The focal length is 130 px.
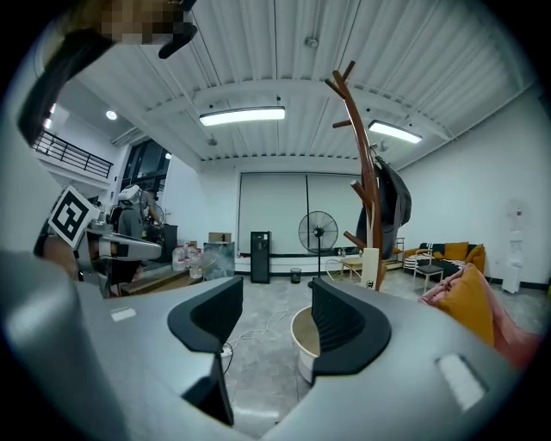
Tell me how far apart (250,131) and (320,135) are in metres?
1.328

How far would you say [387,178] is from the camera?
258mm

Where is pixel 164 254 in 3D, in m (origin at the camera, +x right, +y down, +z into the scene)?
(-2.348, 0.817, 2.135)

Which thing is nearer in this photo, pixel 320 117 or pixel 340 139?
pixel 320 117

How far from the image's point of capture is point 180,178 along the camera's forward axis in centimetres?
314.8

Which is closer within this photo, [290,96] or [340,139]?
[290,96]

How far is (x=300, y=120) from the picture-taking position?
185.1cm

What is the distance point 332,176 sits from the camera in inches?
124.46

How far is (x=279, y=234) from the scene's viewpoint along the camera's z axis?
3.026 meters

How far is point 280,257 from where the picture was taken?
2870mm

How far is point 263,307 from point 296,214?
2100 millimetres

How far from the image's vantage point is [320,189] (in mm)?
3130

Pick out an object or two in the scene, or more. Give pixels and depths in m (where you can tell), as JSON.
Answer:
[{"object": "umbrella", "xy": [393, 204]}, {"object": "coat stand", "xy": [368, 186], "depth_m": 0.280}]

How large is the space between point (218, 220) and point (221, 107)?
7.679 feet

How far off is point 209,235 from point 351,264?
306.7 cm

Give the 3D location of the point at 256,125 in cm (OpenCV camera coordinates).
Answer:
(-34.4, -156.9, 197.9)

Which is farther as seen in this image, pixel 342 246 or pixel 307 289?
pixel 342 246

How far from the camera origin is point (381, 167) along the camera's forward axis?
27.2 cm
